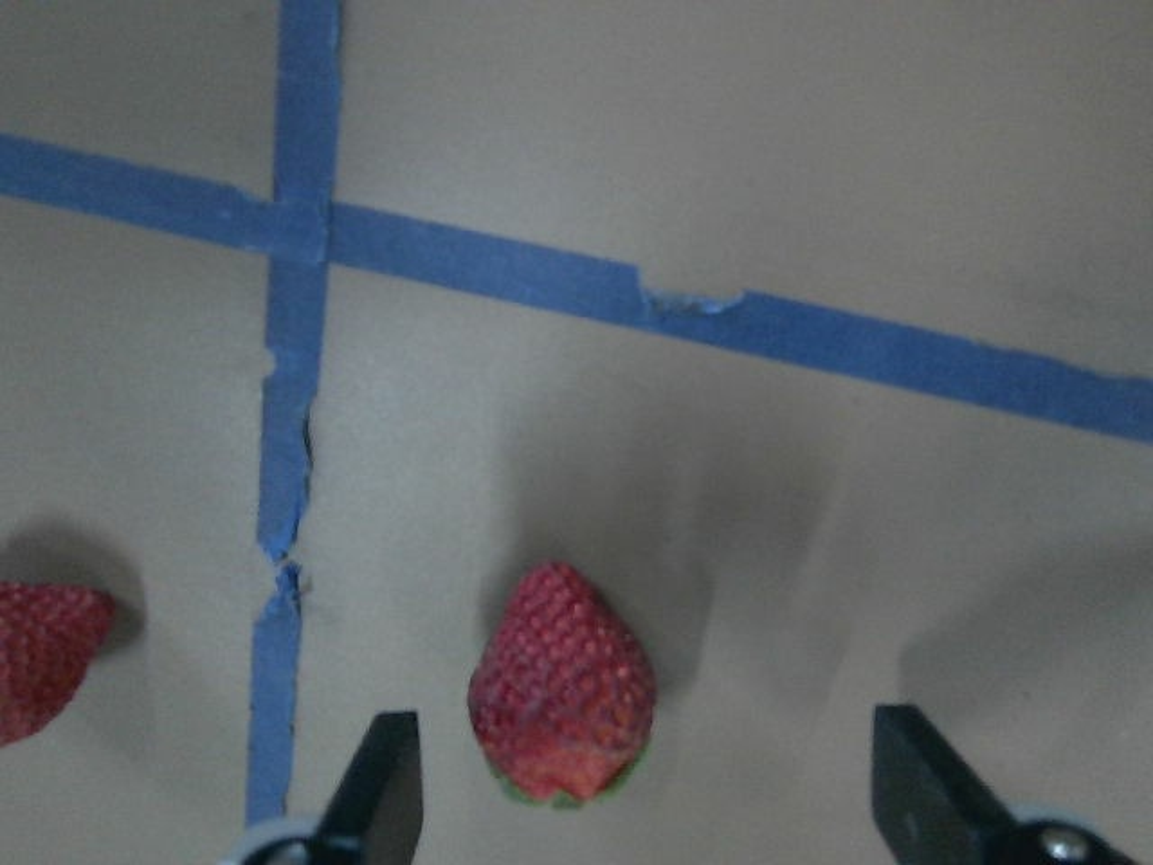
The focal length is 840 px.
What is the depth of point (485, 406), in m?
0.140
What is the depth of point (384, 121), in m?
0.125
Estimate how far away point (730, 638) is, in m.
0.152
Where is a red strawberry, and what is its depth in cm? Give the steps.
Pixel: (562, 689)
Edge pixels: (490, 759), (624, 625)
Size in the image = √((624 - 490)² + (759 - 625)²) = 190 px
Physical size ≈ 3.0 cm
Depth = focal length × physical size / size in the image = 840 × 3.0 / 190 = 13.3 cm
